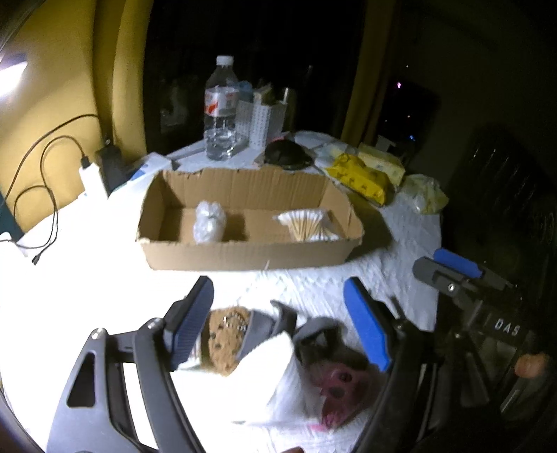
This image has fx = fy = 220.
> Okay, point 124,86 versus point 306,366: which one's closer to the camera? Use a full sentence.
Between point 124,86 and point 306,366, the lens is nearest to point 306,366.
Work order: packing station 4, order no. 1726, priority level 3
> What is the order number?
Order no. 1726
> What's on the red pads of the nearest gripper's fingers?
The pads are blue, not red.
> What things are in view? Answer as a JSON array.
["cardboard box", "plastic bottle", "yellow packet", "robot grippers", "white table", "black cables", "yellow curtain", "pile of soft items"]
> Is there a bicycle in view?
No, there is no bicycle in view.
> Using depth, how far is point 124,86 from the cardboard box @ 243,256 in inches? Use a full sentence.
Measured in 3D, the distance from point 124,86 to the cardboard box @ 243,256 is 12.6 inches.
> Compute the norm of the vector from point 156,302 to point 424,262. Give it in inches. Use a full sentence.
Point 156,302 and point 424,262 are 10.5 inches apart.
